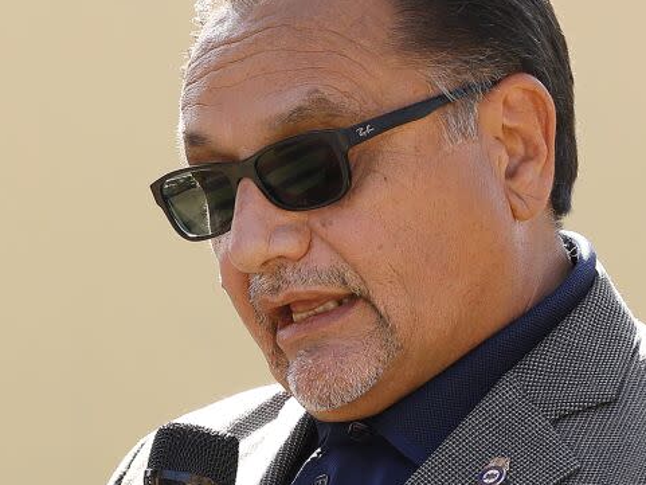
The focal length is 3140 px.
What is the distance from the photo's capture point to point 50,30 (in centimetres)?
1100

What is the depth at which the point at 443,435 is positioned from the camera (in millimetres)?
5001

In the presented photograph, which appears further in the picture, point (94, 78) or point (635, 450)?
point (94, 78)

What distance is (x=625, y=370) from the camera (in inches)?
191

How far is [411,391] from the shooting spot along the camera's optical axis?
5.15m

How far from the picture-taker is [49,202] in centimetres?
1093

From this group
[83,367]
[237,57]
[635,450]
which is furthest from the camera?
[83,367]

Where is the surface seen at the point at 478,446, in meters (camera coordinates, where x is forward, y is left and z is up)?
(4.72, -0.23, -0.31)

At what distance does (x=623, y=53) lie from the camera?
432 inches

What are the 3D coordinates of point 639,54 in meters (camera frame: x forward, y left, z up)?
(10.95, -1.10, 0.65)

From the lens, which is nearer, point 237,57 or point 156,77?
point 237,57

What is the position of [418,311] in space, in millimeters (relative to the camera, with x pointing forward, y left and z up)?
(5008, -152, -109)

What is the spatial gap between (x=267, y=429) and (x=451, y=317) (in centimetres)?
97

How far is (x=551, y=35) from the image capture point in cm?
549

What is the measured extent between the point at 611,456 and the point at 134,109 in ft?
21.9

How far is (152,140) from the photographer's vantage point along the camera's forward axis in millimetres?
11044

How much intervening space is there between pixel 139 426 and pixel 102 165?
3.05 ft

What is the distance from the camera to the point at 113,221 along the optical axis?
36.1 ft

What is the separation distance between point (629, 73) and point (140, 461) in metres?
5.12

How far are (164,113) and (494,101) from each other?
5927mm

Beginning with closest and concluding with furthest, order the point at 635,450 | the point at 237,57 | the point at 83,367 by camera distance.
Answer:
the point at 635,450, the point at 237,57, the point at 83,367

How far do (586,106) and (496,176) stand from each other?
230 inches

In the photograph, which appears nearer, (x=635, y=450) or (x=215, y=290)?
(x=635, y=450)
